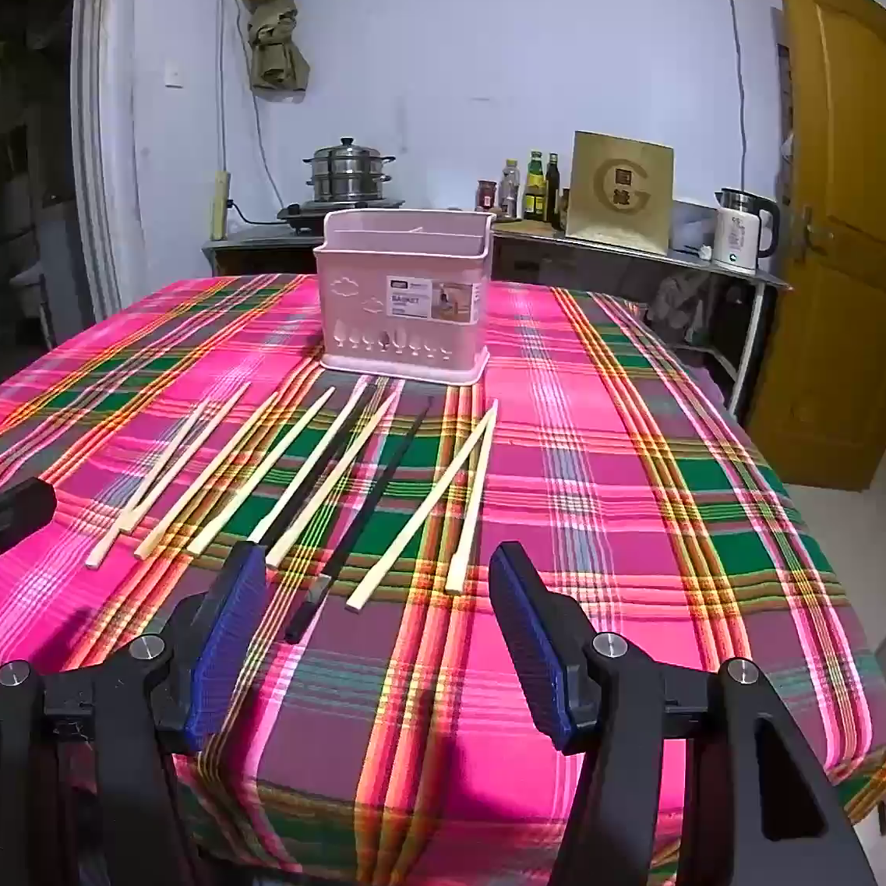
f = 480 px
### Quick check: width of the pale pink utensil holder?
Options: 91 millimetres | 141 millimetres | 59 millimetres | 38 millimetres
141 millimetres

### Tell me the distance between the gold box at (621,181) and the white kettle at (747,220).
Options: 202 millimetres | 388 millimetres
388 millimetres

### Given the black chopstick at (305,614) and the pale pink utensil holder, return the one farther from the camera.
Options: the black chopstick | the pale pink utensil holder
the pale pink utensil holder

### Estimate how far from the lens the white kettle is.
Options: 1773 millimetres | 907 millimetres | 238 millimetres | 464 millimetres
907 millimetres

